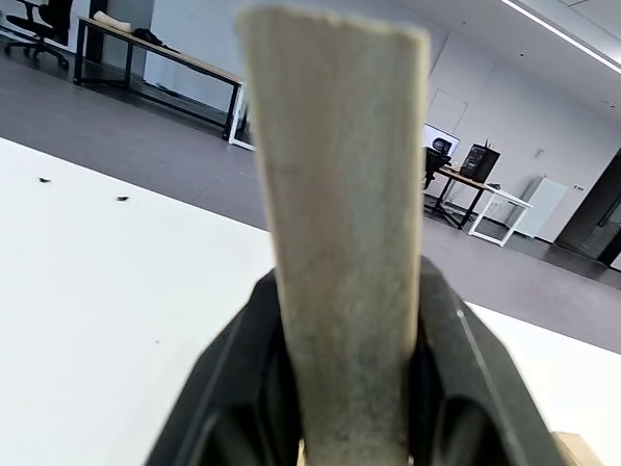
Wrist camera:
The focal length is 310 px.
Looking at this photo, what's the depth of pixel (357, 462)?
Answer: about 64 millimetres
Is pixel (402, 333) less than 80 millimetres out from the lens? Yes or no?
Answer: yes
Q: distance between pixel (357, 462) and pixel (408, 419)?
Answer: about 15 millimetres
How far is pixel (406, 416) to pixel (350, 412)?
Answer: about 11 millimetres
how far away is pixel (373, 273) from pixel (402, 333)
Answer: about 13 millimetres
